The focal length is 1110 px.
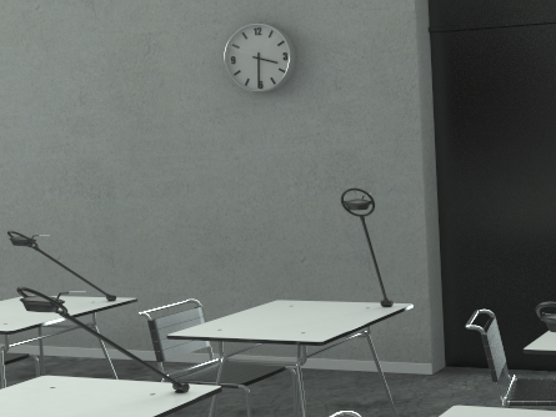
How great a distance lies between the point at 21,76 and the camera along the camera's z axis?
755cm

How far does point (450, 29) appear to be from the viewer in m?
6.32

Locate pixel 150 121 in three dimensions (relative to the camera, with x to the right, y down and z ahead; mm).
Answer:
(-792, -545, 7103)

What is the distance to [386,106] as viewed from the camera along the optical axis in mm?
6330

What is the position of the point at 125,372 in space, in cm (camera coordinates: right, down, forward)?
(-93, 101, 697)

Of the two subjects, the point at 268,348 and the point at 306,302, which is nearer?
the point at 306,302

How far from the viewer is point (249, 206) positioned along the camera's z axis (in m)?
6.82

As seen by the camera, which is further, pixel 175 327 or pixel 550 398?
pixel 175 327

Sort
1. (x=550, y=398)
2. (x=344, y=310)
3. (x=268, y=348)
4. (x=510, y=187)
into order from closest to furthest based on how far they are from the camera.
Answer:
(x=550, y=398), (x=344, y=310), (x=510, y=187), (x=268, y=348)

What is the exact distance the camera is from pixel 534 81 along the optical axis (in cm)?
613

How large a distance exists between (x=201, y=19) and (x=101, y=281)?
6.07 ft

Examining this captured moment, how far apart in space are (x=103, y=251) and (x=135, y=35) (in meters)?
1.41

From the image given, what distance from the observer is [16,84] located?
7.58 m

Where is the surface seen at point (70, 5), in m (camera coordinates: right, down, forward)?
(-1.32, -1.30, 7.32)

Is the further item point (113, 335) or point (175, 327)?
point (113, 335)

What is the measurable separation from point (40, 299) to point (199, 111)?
155 inches

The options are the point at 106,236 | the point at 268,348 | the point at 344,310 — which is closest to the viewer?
the point at 344,310

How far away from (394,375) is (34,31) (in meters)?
3.27

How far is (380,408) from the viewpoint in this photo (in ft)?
18.6

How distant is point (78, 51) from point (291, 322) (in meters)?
3.39

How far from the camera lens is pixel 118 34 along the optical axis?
7.17 meters

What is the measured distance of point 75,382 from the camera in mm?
3675

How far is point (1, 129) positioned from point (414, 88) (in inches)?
117
